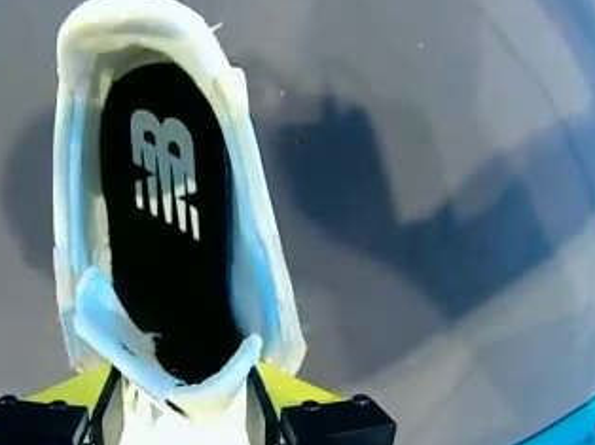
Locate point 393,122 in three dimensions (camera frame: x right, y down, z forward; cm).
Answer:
(6.2, -6.1, 24.1)

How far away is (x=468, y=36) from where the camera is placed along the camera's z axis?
0.828 ft

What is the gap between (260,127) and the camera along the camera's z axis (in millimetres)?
219

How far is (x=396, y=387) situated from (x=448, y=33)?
0.817 feet

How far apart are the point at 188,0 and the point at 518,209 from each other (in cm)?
27.4

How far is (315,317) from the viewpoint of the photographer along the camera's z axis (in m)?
0.244

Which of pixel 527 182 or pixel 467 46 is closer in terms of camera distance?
pixel 467 46

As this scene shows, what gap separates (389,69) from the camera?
0.237 metres

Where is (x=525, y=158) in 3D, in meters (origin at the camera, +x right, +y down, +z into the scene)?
(0.186, -0.047, 0.279)

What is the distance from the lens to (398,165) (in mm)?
246

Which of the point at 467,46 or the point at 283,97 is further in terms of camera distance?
the point at 467,46

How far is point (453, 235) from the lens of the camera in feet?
0.871

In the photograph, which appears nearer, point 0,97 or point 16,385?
point 0,97

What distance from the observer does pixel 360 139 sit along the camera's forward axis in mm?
237

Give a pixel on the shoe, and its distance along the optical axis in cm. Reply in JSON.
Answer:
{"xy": [80, 127], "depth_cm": 12.3}

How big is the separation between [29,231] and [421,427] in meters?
0.319

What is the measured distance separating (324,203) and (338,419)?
159mm

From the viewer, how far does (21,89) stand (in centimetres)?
17.7
